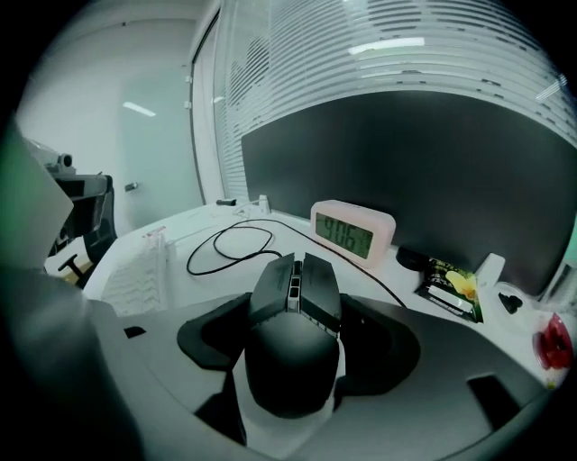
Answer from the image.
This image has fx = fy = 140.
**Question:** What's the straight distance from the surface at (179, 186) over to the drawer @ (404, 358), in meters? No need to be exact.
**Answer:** Not in view.

**Question:** Give a pixel on the black mouse, and its distance along the optical axis in meters.
**Answer:** (292, 332), 0.08m

